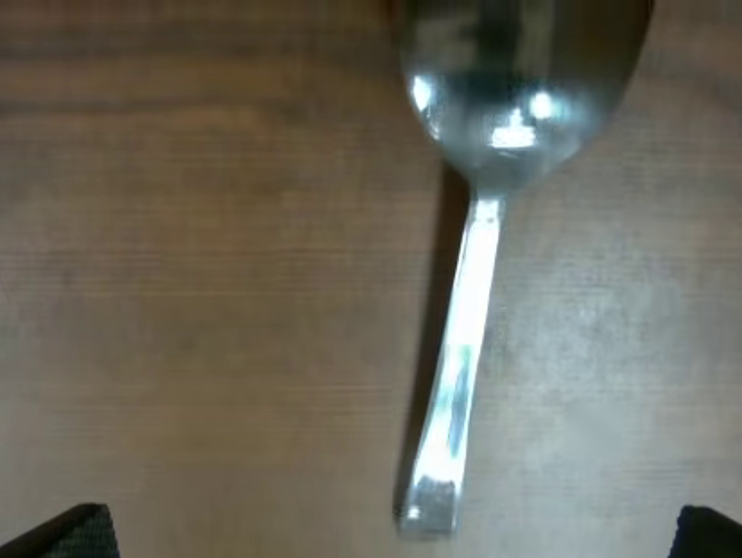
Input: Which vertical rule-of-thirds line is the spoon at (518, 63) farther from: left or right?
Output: left
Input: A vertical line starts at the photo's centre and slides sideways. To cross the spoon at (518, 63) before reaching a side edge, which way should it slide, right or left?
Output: right
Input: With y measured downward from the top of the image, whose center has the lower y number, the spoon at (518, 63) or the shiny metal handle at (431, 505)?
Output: the spoon
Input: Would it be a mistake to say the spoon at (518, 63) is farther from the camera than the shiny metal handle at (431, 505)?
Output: yes
